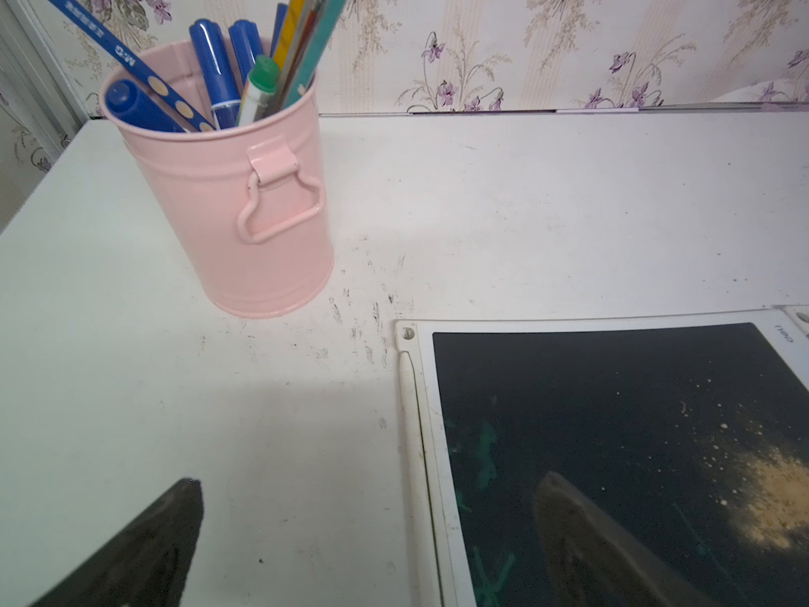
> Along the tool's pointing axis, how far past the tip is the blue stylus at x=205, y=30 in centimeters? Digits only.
13.7
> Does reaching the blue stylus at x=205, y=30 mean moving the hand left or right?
left
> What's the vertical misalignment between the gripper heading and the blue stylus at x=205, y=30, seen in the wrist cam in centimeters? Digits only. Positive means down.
-12.2
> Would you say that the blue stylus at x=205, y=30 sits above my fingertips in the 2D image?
yes
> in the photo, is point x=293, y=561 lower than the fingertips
yes
